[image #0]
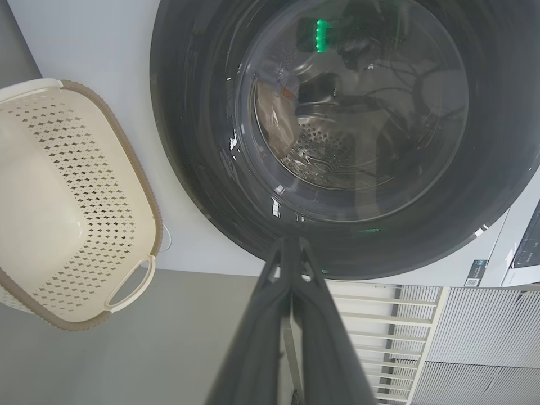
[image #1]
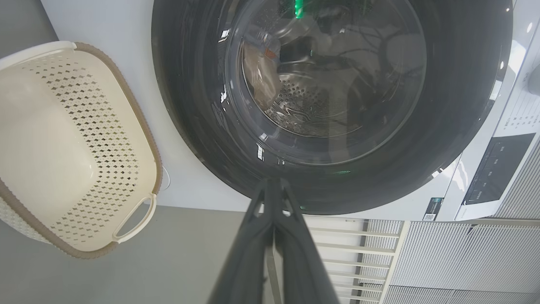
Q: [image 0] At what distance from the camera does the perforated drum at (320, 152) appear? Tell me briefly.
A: It's roughly 40.5 centimeters from the lens.
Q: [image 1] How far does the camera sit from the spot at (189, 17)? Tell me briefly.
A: About 30.0 centimeters from the camera.
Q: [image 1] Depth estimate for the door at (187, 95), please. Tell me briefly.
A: About 35.7 centimeters from the camera.
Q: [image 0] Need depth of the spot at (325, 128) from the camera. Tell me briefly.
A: 38.7 centimeters.
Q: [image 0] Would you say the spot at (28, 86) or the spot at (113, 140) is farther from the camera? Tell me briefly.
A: That's the spot at (113, 140).
